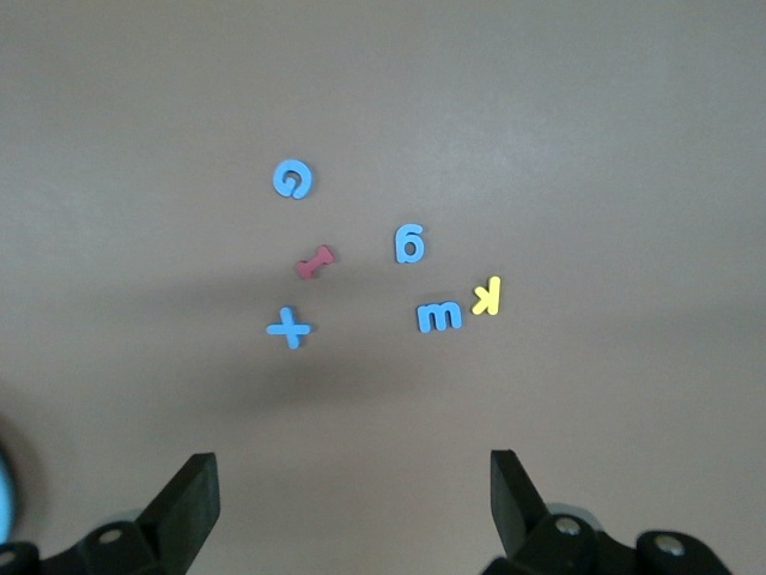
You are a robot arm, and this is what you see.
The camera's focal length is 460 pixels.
Is the blue letter at (x=443, y=310) less than 450 millimetres away from the gripper tips or not? Format: JSON
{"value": true}

how far r the fingers from the blue plus at (x=289, y=328)
In millimeters, please. Format: JSON
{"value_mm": 256}

